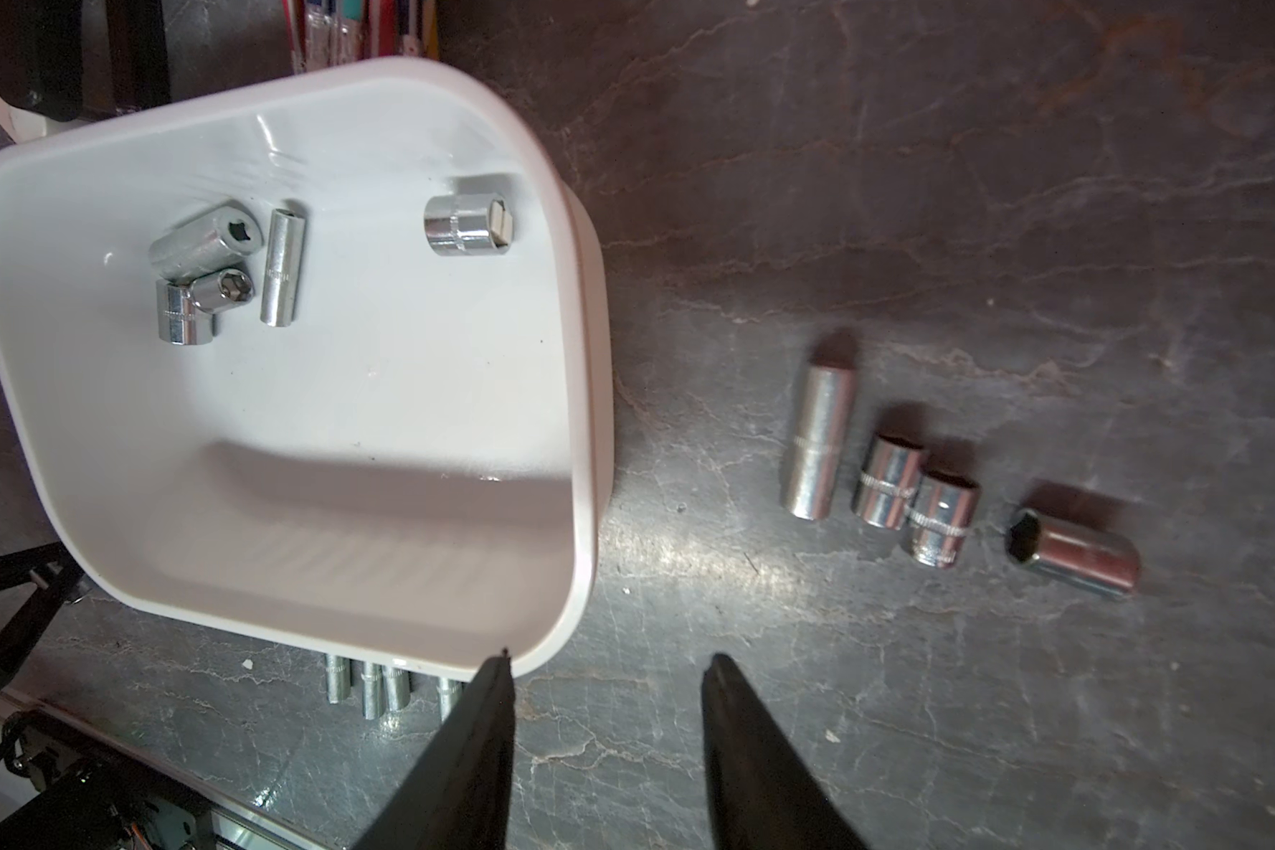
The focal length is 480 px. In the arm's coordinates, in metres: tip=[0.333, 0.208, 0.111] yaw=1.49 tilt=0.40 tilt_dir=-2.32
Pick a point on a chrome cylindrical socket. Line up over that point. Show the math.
Chrome cylindrical socket: pixel (1061, 550)
Where the gripper would land: (685, 498)
Offset right in the image ≈ 0.111 m
Offset up in the image ≈ 0.004 m
Image right, in the arm's axes = (cos(yaw), sin(yaw)) = (cos(1.49), sin(1.49)) = (0.081, 0.997)
Image up, in the arm's axes = (-sin(yaw), cos(yaw)) = (-0.997, 0.081)
Move = offset right × image right + offset up × image up = 0.111 × (0.081, 0.997) + 0.004 × (-0.997, 0.081) = (0.005, 0.111) m
Goal = tip + move = (0.333, 0.208) + (0.005, 0.111) = (0.338, 0.319) m
Distance to move = √(0.005² + 0.111²) = 0.111 m
Lined up to begin with (within 0.02 m)? 0.111 ≥ 0.02, so no
